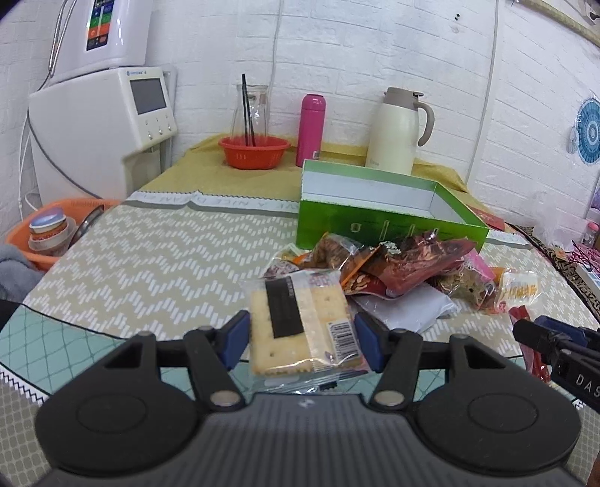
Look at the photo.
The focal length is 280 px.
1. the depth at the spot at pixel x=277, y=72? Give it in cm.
Depth: 66.4 cm.
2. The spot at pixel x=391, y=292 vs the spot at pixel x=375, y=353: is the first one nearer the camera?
no
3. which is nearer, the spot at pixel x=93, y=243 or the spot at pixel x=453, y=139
Closer: the spot at pixel x=93, y=243
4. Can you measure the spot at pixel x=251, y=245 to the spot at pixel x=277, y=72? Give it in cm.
~57.5 cm
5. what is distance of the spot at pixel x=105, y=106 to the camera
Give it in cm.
Depth: 46.2 cm.
